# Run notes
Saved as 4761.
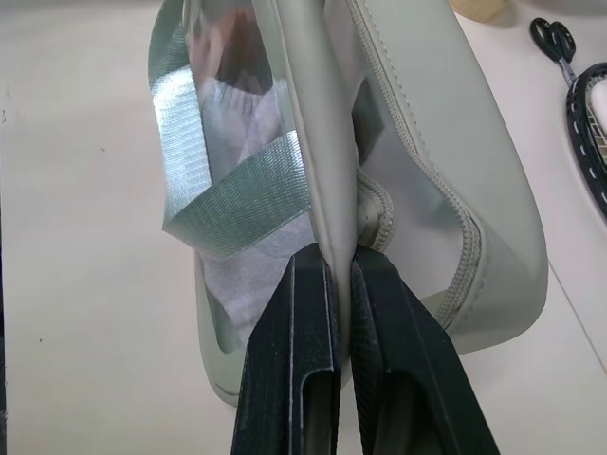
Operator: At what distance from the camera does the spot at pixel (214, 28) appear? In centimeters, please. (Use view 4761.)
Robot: Roughly 16.0 cm from the viewpoint.
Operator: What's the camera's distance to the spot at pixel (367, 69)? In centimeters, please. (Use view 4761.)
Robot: I'd say 10.0 cm.
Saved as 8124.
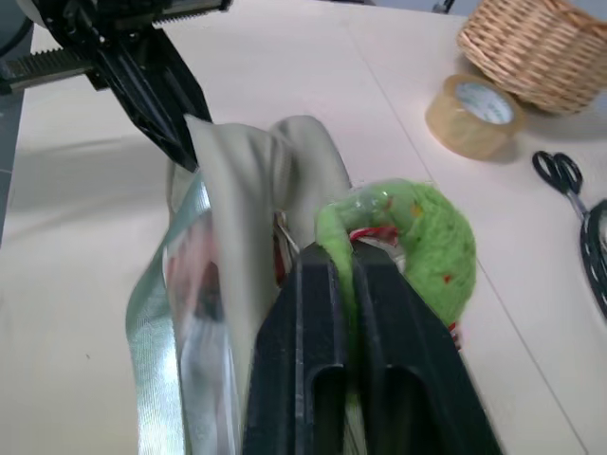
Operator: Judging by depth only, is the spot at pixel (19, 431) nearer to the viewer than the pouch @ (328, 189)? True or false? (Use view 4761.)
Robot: False.
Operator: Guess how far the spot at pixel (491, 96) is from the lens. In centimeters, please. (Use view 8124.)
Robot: That's 45.2 cm.
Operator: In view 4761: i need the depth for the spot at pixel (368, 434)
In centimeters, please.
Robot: It's roughly 6.9 cm from the lens.
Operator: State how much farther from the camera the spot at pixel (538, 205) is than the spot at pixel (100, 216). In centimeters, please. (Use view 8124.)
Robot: 13.5 cm behind.
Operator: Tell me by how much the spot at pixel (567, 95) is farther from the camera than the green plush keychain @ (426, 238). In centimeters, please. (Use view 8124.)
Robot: Something like 34.9 cm.
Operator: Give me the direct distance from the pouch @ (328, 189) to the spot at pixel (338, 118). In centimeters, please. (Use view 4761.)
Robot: They're about 1.7 cm apart.
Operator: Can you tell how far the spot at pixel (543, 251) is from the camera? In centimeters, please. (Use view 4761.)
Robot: It's about 9.0 cm away.
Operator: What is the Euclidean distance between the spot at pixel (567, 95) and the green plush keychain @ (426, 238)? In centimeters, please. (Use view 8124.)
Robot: My estimate is 48.1 cm.
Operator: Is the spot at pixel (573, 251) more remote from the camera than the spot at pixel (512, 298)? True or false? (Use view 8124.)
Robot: True.
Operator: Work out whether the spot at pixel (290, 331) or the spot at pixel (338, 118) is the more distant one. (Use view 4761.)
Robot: I think the spot at pixel (338, 118).
